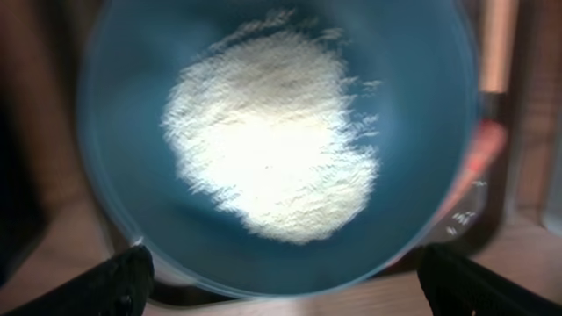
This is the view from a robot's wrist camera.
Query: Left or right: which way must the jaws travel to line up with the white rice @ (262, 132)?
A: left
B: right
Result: A
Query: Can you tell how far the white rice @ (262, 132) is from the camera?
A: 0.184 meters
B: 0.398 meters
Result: A
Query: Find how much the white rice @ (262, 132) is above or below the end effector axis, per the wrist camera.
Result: Up by 0.006 meters
